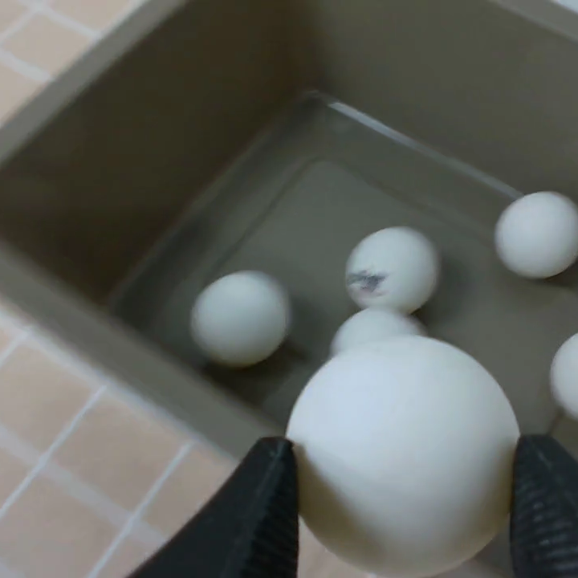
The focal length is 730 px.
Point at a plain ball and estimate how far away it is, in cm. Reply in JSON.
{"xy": [240, 310], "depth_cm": 29.8}
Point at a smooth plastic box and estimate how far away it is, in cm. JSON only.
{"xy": [265, 127], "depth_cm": 39.3}
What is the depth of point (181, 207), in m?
0.361
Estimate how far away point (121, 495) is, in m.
0.298
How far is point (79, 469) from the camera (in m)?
0.303
